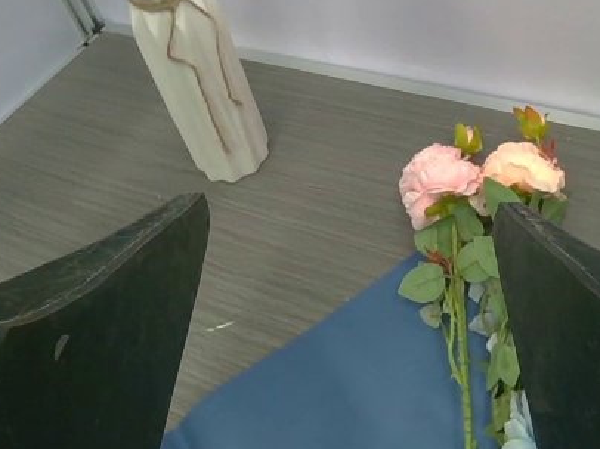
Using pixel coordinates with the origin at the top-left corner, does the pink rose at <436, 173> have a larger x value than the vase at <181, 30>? yes
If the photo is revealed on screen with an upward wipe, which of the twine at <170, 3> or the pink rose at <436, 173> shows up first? the pink rose
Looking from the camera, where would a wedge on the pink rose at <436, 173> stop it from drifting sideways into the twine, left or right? left
